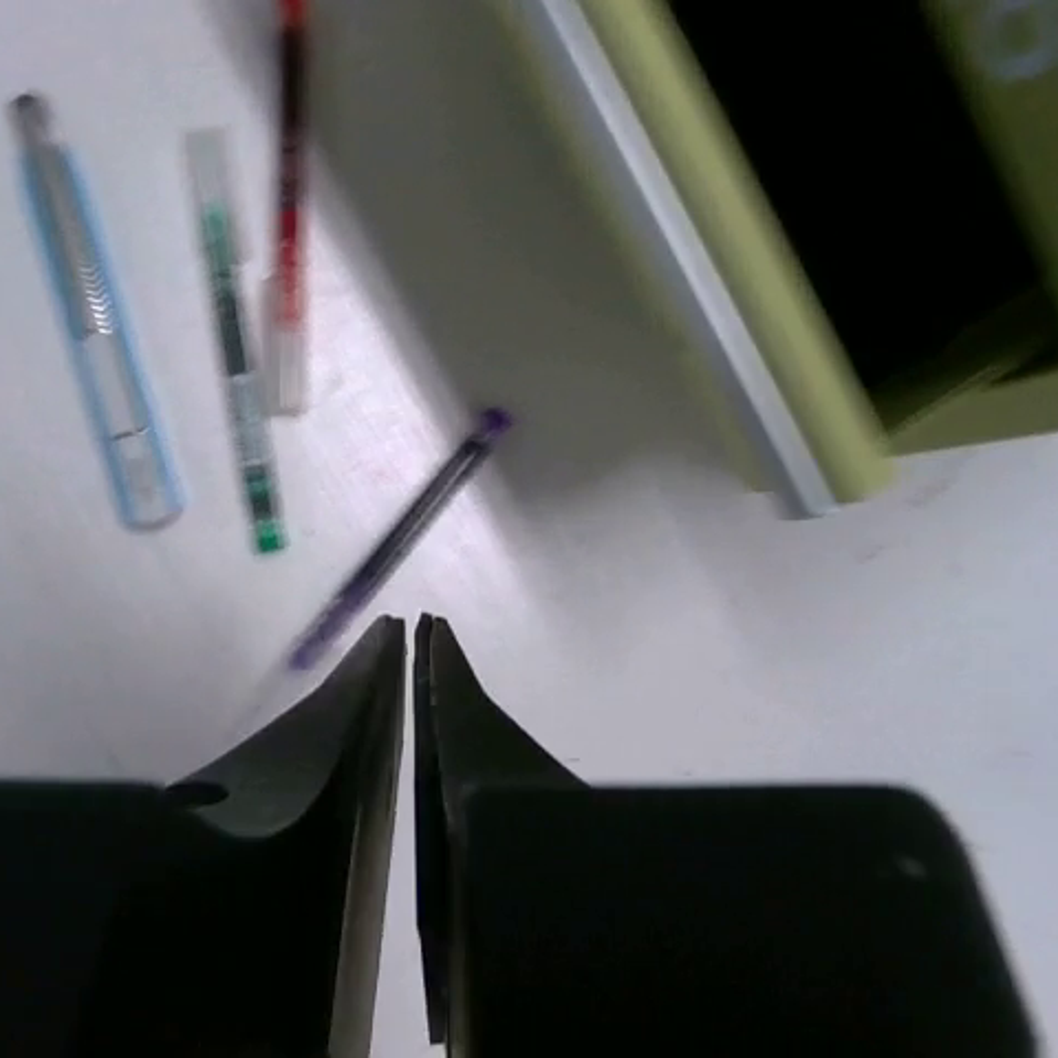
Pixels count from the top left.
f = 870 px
The real width of the pale blue pen at pixel (102,347) is roughly 1.8 cm.
The range from the camera to the pale blue pen at pixel (102,347) is 27.9 cm.
The length of the pale blue pen at pixel (102,347) is about 14.4 cm.
In camera coordinates, the red pen at pixel (287,303) has a depth of 29.0 cm.
